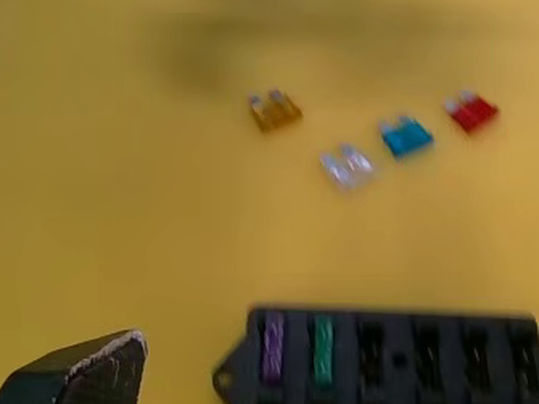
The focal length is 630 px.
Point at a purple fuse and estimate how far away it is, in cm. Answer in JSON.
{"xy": [274, 335], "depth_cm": 18.2}
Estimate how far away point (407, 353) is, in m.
0.18
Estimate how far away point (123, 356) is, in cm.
9.4
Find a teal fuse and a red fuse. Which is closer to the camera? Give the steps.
Teal fuse: at (324, 324), depth ≈ 18.4 cm
Red fuse: at (467, 110), depth ≈ 26.6 cm
Comparison: 18.4 < 26.6
Closer to the camera: teal fuse
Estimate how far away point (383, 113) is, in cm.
26.3
